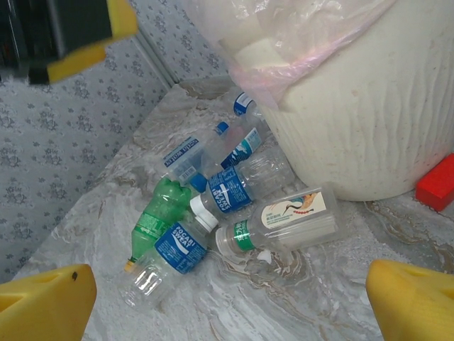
Question: Suppose a leash fixed at the camera lets a toy go as far as the small red block at [435, 187] at most. Could the toy get to the green bottle at [167, 206]?
[a] no
[b] yes
Answer: [a]

Question: Tap the small red block at [435, 187] on its right side, camera view. Does the small red block at [435, 187] end up closer or farther, relative to the blue-capped bottle at [245, 182]?
[a] closer
[b] farther
Answer: [a]

Question: A box must be placed so both the blue-capped bottle at [245, 182] and the small red block at [435, 187] are to its right in the image. Which one should it sit just beside, the blue-capped bottle at [245, 182] or the small red block at [435, 187]?
[a] the small red block
[b] the blue-capped bottle
Answer: [b]

